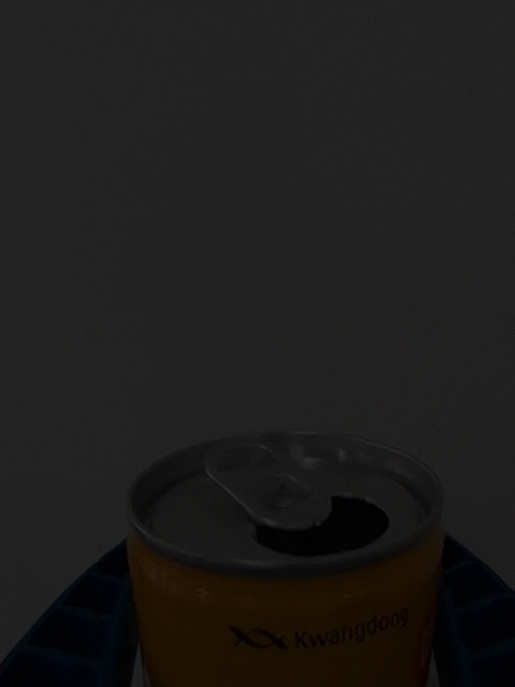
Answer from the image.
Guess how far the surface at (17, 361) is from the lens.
13.4 in.
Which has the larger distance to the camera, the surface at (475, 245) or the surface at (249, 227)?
The surface at (249, 227).
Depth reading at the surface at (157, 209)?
10.8 in.
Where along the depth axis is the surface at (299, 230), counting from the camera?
9.8 in.
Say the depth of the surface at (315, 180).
9.5 in.
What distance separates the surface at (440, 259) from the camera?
9.1 in.
